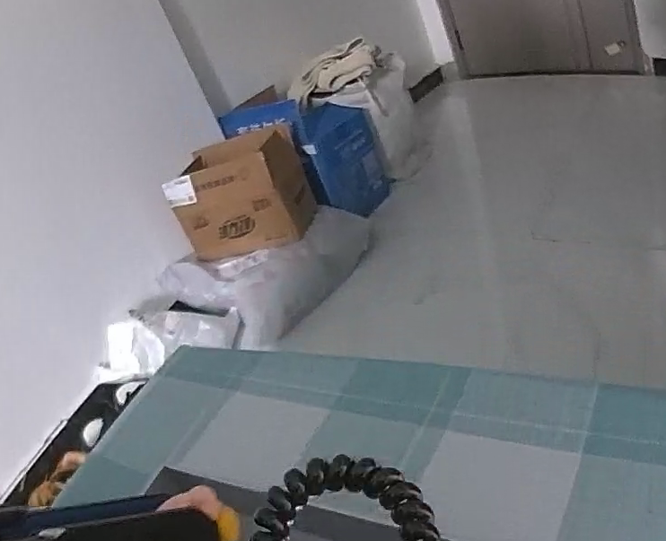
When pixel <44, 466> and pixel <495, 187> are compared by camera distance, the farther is pixel <495, 187>.
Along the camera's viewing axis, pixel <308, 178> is 1.35 meters out.
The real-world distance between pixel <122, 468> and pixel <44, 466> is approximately 0.82 meters.
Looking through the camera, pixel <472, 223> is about 1.29 meters away.
